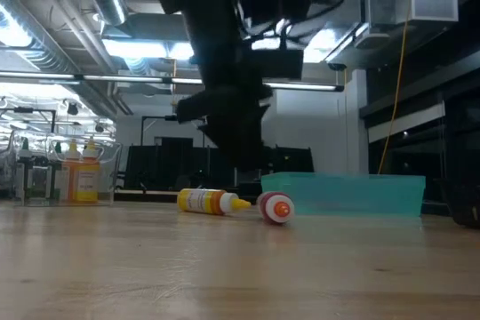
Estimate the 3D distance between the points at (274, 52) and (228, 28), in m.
0.06
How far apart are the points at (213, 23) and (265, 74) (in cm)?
7.5
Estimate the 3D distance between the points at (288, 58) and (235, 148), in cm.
10.5
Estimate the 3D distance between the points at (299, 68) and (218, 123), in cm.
9.6
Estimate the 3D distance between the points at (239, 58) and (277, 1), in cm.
7.2
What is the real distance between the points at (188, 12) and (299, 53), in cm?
12.4
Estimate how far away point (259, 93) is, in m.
0.41
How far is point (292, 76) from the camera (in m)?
0.28
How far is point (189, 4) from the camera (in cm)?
30.5
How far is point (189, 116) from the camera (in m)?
0.26
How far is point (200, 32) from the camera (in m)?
0.31
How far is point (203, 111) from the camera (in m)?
0.26
